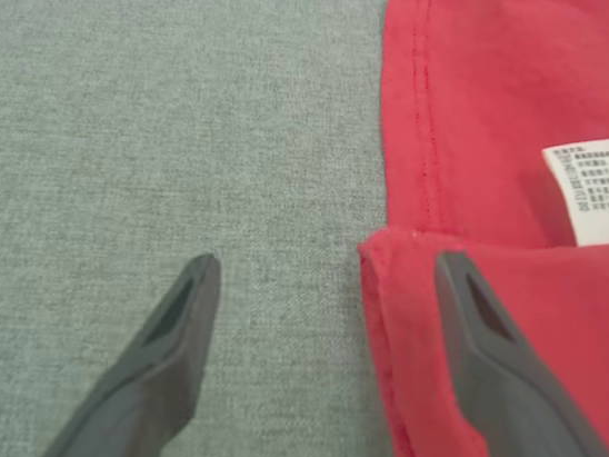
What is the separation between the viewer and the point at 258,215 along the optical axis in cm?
15.3

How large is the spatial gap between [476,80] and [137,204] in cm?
12.9

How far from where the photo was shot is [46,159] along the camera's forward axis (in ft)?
0.515

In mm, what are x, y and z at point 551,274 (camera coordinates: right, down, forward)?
(63, 12, 135)

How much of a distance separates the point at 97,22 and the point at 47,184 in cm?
8.1

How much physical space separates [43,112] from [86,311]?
0.073 metres

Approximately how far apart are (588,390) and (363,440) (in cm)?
5.3

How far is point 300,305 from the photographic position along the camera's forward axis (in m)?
0.138

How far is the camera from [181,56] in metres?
0.194

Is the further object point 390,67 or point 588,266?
point 390,67

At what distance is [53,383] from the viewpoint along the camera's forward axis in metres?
0.120

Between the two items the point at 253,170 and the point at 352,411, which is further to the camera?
the point at 253,170

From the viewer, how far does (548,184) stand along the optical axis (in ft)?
0.560

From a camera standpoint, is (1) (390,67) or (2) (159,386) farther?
(1) (390,67)

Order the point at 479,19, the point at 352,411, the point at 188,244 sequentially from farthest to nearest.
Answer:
the point at 479,19, the point at 188,244, the point at 352,411

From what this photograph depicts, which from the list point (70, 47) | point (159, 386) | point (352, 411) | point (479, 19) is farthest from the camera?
point (479, 19)

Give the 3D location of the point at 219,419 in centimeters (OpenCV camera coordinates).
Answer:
(-1.9, 4.3, 11.9)

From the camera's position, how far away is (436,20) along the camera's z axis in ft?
0.712

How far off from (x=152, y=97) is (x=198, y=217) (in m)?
0.052

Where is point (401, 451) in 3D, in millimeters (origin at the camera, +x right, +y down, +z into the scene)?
(22, 50, 116)

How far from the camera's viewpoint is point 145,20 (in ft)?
0.676

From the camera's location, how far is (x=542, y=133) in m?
0.183

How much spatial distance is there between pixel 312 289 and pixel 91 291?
55 mm
